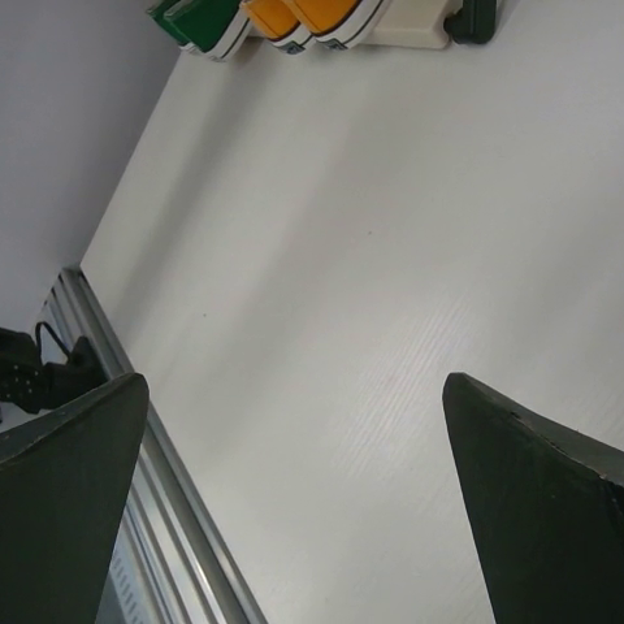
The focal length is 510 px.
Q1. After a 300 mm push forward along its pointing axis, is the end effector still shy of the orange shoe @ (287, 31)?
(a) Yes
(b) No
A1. (a) Yes

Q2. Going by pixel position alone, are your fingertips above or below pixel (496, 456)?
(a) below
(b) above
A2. (b) above

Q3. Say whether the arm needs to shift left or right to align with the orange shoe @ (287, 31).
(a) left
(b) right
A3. (a) left

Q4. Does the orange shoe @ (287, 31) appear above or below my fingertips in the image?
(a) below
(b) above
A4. (b) above

